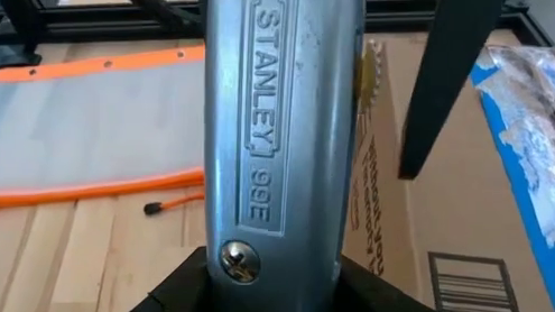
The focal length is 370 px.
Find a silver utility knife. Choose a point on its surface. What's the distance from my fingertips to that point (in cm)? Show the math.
Where the fingertips would meet: at (264, 262), depth ≈ 10.9 cm
Silver utility knife: at (273, 166), depth ≈ 7.2 cm
Ahead = object depth − fingertip depth = 7.2 − 10.9 = -3.7 cm
Right of the fingertips ≈ -0.2 cm
Down from the fingertips ≈ -2.5 cm
Total distance = √(ahead² + right² + down²) = √((-3.7)² + (-0.2)² + (-2.5)²) = 4.5 cm
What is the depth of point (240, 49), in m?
0.07
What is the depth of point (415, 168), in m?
0.08
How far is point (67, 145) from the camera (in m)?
0.45
